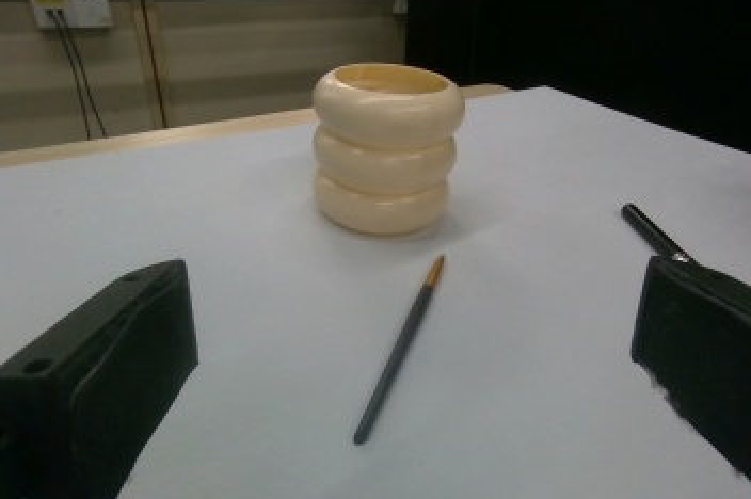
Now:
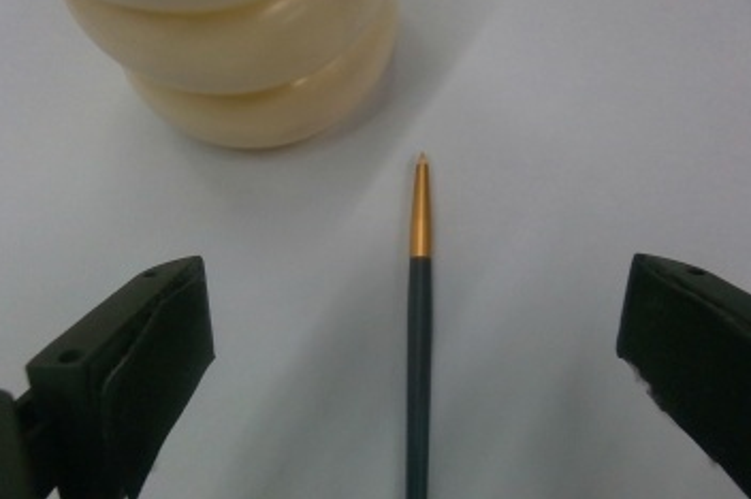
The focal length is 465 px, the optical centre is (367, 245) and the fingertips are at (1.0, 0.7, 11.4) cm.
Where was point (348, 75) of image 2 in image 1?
[416, 209]
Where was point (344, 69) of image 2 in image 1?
[415, 205]
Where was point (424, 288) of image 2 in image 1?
[423, 302]
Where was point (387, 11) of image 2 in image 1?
[444, 188]
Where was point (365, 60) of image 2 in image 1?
[426, 207]
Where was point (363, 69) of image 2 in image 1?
[424, 211]
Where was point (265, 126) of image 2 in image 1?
[368, 214]
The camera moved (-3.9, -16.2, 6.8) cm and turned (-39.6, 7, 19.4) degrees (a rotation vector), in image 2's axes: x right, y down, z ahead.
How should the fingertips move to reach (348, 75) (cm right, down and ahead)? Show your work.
Same point in image 1: (416, 209)
Lens distortion: small
Corrected for the turn = (416, 209) rotated by (39.6, -7, -19.4) degrees = (274, -207)
Shift in y = -207 - 75 = -282 px
Pixels from centre = -207 - 245 = -452 px
Depth = (focal length · move down - pixels from centre · move ahead) / shift = (465 · (-16.2) - (-452) · 6.8) / (-282) = (-7533 - (-3073.6)) / (-282) = -4459.4 / (-282) = 15.8 cm
Right of the camera = (x - centre x) · depth / focal length = (348 - 367) · 15.8 / 465 = -0.6 cm
Down from the camera = (y - centre y) · depth / focal length = (75 - 245) · 15.8 / 465 = -5.8 cm
Offset = (right, down, depth) - fingertips = (-0.6, -5.8, 15.8) - (1.0, 0.7, 11.4) = (-1.6, -6.5, 4.4) cm
Would closing now pinch that exact spot? no
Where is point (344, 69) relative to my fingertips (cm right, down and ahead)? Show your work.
Same point in image 1: (415, 205)
Lens distortion: small
Corrected for the turn = (415, 205) rotated by (39.6, -7, -19.4) degrees = (271, -214)
Shift in y = -214 - 69 = -283 px
Pixels from centre = -214 - 245 = -459 px
Depth = (focal length · move down - pixels from centre · move ahead) / shift = (465 · (-16.2) - (-459) · 6.8) / (-283) = (-7533 - (-3121.2)) / (-283) = -4411.8 / (-283) = 15.6 cm
Right of the camera = (x - centre x) · depth / focal length = (344 - 367) · 15.6 / 465 = -0.8 cm
Down from the camera = (y - centre y) · depth / focal length = (69 - 245) · 15.6 / 465 = -5.9 cm
Offset = (right, down, depth) - fingertips = (-0.8, -5.9, 15.6) - (1.0, 0.7, 11.4) = (-1.8, -6.6, 4.2) cm
Would closing now pinch that exact spot? no
